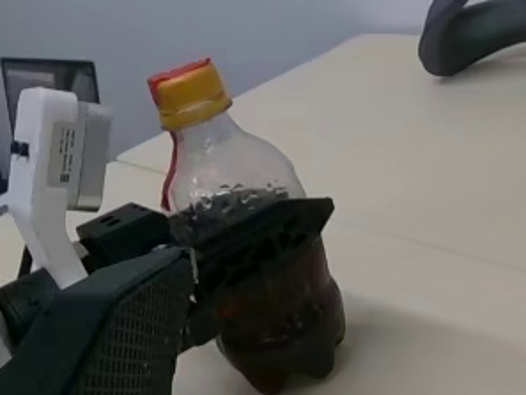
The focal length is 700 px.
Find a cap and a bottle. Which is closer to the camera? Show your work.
Cap: at (188, 92), depth ≈ 27.7 cm
Bottle: at (284, 317), depth ≈ 31.2 cm
Comparison: 27.7 < 31.2
Closer to the camera: cap
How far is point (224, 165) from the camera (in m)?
0.290
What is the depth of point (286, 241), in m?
0.300
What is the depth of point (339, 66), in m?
0.813
